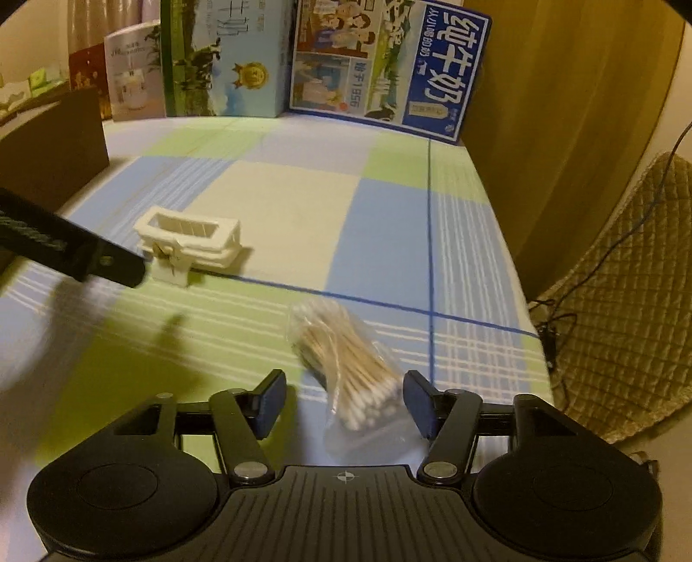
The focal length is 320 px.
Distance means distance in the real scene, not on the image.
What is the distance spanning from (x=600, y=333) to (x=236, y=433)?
2.305 feet

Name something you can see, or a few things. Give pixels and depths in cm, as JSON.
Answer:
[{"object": "white hair clip", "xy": [190, 242], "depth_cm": 20.0}, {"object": "checked tablecloth", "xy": [389, 225], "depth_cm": 28.0}]

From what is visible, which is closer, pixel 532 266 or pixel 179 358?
pixel 179 358

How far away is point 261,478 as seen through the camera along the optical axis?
0.055 m

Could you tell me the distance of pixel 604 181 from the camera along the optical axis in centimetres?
52.5

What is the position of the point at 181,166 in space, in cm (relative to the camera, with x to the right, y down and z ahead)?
(-19.0, -15.5, 32.0)

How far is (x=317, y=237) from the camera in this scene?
0.258 m

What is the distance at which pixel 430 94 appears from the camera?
1.306ft

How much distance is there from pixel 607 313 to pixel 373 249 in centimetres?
56.8

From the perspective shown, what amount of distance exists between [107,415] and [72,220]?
0.237 metres

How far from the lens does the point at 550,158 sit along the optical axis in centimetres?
52.2

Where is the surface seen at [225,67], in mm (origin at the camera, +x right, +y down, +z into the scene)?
(-181, -350, 371)

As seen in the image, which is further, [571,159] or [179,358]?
[571,159]

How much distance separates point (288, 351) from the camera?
187mm

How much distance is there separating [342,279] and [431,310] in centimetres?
6.6

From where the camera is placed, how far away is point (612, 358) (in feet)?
1.510

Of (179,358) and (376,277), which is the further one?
(376,277)

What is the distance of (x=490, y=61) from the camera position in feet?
1.338
